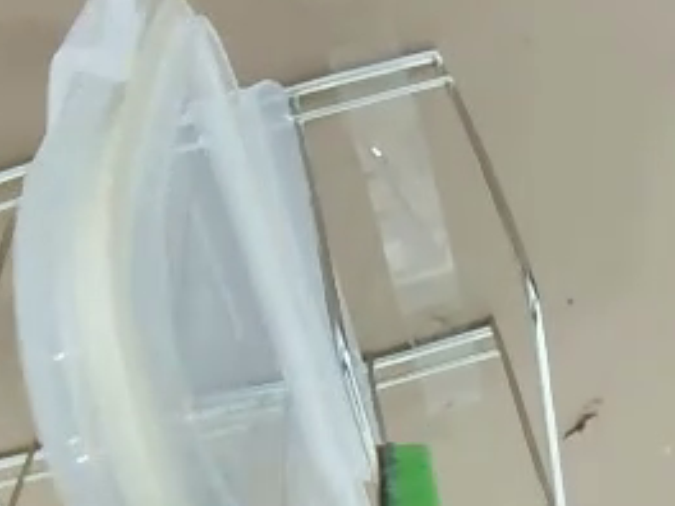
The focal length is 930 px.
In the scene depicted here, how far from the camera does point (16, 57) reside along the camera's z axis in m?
0.224

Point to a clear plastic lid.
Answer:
(182, 425)

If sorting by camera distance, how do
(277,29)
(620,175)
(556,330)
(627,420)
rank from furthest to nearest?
1. (627,420)
2. (556,330)
3. (620,175)
4. (277,29)

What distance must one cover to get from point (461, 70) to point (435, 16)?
1.6 centimetres

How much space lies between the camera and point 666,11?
0.752 ft

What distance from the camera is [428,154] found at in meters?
0.245

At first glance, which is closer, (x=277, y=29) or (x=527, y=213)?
(x=277, y=29)

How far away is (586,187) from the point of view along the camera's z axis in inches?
9.97

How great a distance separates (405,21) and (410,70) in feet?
0.042

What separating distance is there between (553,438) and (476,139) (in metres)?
0.107

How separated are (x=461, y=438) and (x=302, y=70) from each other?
13.2cm

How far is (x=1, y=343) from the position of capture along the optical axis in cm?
26.4

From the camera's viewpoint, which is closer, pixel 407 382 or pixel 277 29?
pixel 277 29

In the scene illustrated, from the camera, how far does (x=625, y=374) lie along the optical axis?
0.942ft

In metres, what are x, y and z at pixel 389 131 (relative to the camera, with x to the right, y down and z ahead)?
(0.014, -0.032, 0.241)

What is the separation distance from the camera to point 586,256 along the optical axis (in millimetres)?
264

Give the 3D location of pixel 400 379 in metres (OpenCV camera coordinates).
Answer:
(0.019, 0.038, 0.279)

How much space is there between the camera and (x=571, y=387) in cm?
28.8
